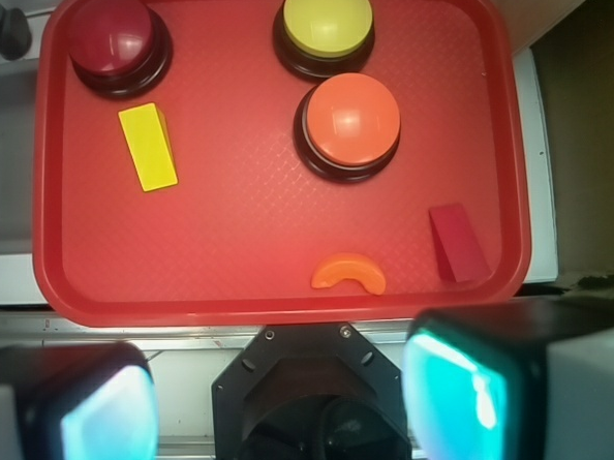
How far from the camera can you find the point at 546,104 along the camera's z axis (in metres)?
0.34

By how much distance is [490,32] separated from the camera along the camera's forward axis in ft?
1.05

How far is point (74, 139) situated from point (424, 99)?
0.32 metres

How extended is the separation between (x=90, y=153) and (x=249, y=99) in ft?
0.49

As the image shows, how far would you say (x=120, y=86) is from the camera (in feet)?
0.92

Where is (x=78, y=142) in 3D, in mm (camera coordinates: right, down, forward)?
(-203, -79, 284)

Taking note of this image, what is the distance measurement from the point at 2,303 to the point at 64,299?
0.08 m

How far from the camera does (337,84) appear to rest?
27.7 centimetres

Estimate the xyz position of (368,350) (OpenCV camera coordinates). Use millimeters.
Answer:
(51, 99, 278)

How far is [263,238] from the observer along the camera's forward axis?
0.962 ft

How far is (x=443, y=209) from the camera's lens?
30.6 centimetres

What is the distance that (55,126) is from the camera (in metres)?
0.28

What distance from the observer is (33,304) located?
0.28 m

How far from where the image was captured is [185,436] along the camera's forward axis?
0.28m

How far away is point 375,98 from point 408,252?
13.2cm

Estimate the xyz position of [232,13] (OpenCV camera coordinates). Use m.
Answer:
(-0.069, -0.201, 0.308)

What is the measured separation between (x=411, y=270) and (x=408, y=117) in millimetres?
138

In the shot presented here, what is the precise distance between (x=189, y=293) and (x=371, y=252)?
6.32 inches
